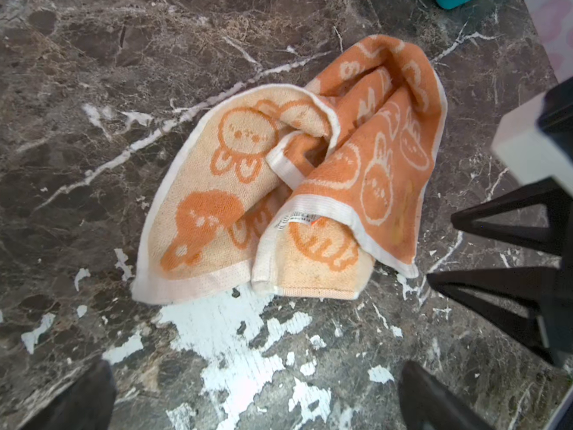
1. Can you confirm the jaws are lined up with the towel @ <281, 178> to within 1.2 cm? Answer yes or no.
No
2. Along the approach direction, how far must the gripper still advance to reach the towel @ <281, 178>?
~14.4 cm
